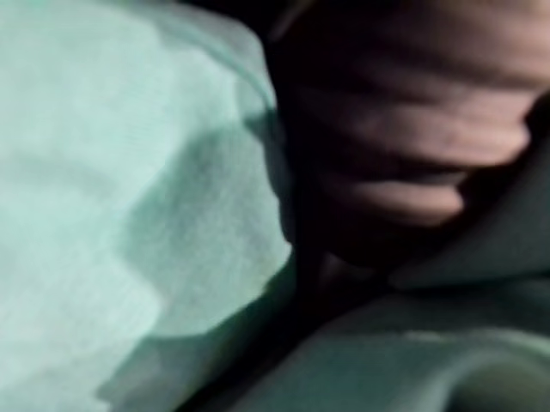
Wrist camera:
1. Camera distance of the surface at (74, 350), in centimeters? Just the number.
4.7
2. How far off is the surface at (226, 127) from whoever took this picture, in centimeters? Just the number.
6.1
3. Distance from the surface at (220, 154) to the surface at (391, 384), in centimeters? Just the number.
5.7
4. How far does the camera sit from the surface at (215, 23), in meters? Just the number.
0.061
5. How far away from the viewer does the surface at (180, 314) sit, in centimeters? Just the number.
5.7
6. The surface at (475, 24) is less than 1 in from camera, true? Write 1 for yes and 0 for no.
0
